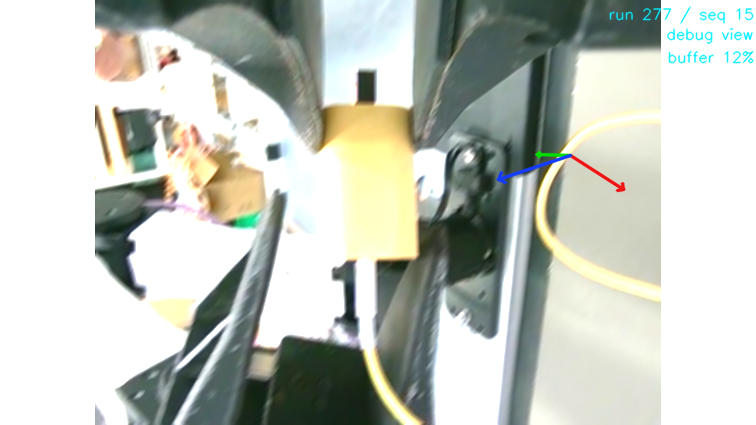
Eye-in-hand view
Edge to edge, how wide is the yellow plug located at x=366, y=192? about 2.6 cm
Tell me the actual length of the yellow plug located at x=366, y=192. about 4.1 cm
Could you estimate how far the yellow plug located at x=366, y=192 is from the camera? about 13.6 cm
